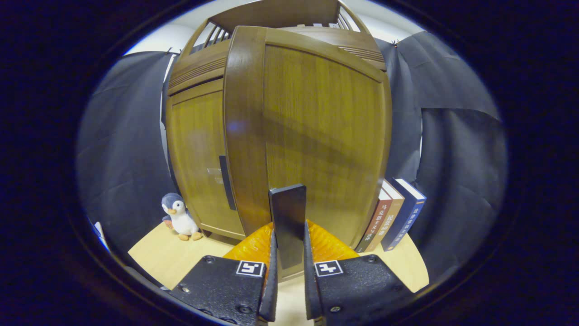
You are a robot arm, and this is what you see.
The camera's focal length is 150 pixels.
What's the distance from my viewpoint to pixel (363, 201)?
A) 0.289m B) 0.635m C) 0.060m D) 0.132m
D)

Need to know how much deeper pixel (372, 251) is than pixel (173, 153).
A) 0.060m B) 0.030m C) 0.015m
B)

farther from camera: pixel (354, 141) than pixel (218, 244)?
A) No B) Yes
A)

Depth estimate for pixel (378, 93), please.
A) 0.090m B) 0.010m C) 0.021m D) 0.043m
A)

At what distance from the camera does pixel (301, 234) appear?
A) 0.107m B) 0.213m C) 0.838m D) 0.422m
A)

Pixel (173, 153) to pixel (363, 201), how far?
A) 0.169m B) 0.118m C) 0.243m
C)

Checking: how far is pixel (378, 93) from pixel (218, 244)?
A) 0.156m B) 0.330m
B)

